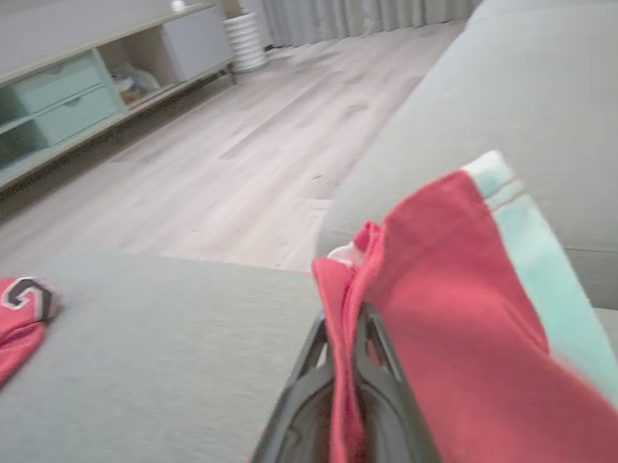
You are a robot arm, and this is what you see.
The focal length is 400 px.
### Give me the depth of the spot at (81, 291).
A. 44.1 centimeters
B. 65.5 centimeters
A

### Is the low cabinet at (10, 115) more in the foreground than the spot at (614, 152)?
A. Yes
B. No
B

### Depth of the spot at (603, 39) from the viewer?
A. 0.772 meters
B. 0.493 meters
A

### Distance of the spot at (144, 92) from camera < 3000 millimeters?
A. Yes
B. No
A

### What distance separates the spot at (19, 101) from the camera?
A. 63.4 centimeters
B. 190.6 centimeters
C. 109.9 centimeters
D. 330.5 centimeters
B

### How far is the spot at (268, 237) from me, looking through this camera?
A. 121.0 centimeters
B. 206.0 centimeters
A

